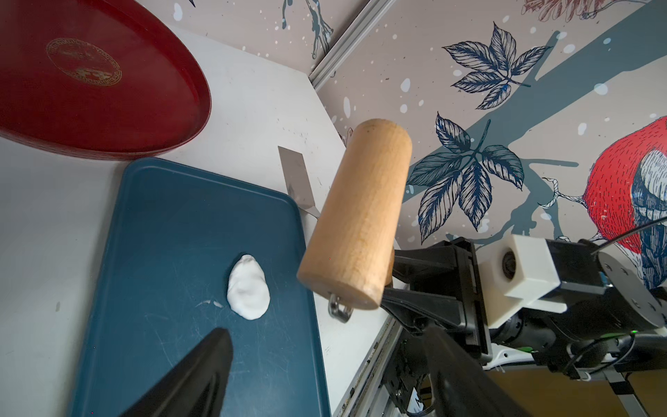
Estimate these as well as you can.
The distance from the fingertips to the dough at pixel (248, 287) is 25.4 centimeters.
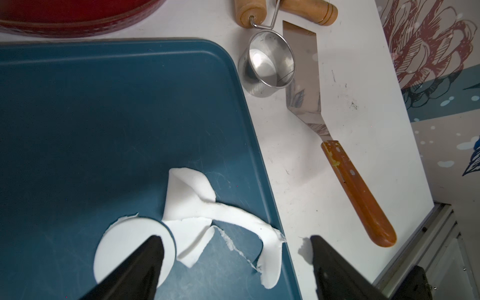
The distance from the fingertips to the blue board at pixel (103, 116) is 15.7 centimeters.
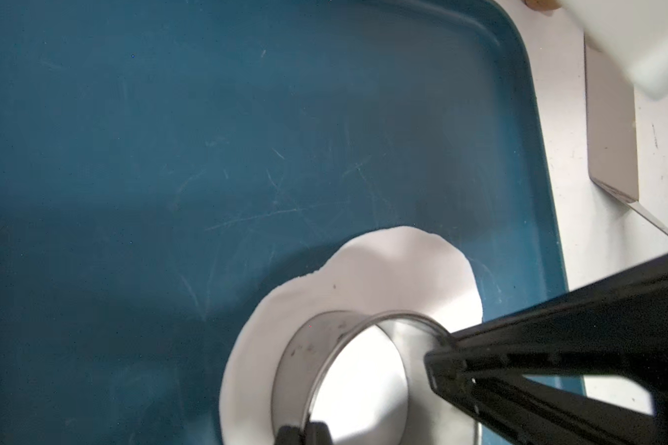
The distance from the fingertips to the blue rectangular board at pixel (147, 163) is 9.4 centimeters.
